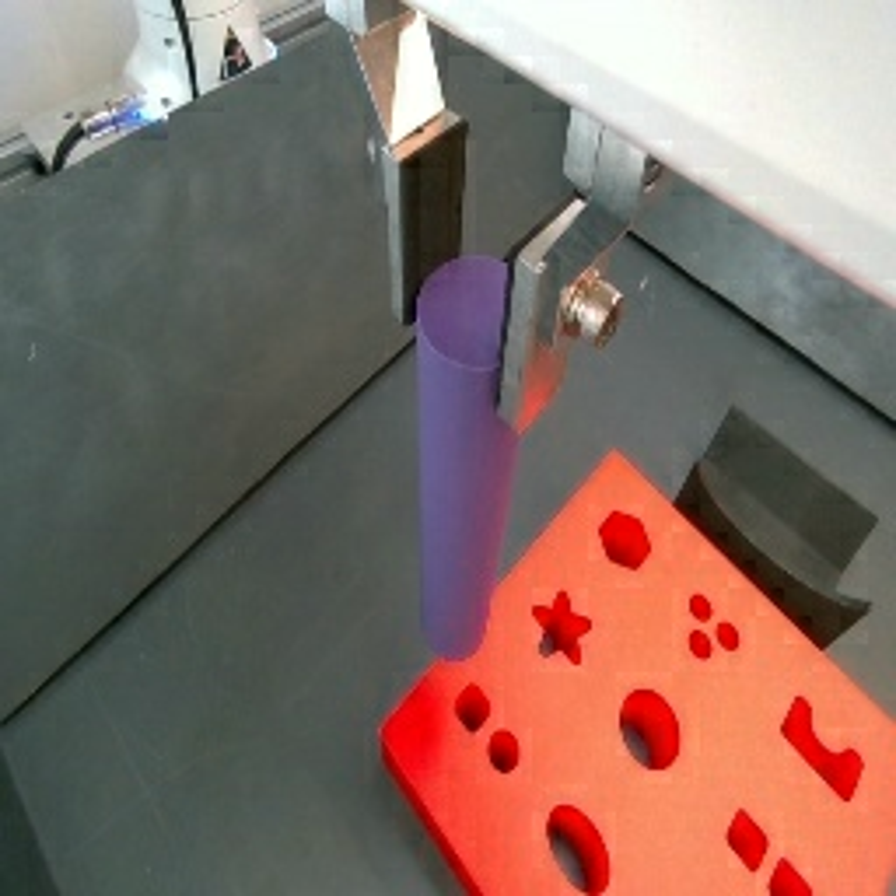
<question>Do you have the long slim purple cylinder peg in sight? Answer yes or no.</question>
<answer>yes</answer>
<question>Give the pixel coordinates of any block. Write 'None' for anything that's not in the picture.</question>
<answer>(684, 701)</answer>
